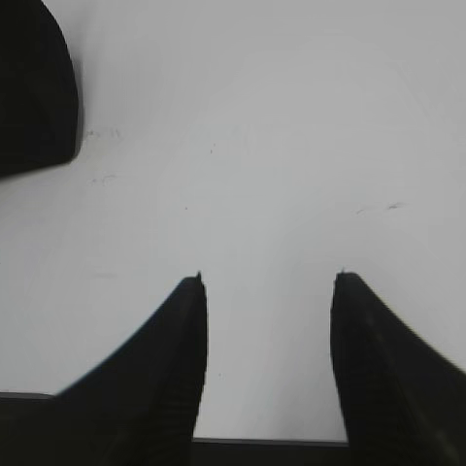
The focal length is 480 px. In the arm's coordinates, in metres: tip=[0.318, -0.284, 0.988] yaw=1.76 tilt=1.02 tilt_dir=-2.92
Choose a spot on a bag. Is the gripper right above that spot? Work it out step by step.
Bag: pixel (11, 87)
Where the gripper would land: (282, 446)
Gap right in the image ≈ -0.192 m
Gap up in the image ≈ 0.234 m
Image right, in the arm's axes = (cos(yaw), sin(yaw)) = (cos(1.76), sin(1.76)) = (-0.188, 0.982)
Image up, in the arm's axes = (-sin(yaw), cos(yaw)) = (-0.982, -0.188)
Move = gap right × image right + gap up × image up = -0.192 × (-0.188, 0.982) + 0.234 × (-0.982, -0.188) = (-0.194, -0.233) m
New position = tip + move = (0.318, -0.284) + (-0.194, -0.233) = (0.124, -0.517) m
Distance to move = √((-0.194)² + (-0.233)²) = 0.303 m
Lined up (within 0.02 m)? 0.303 ≥ 0.02, so no
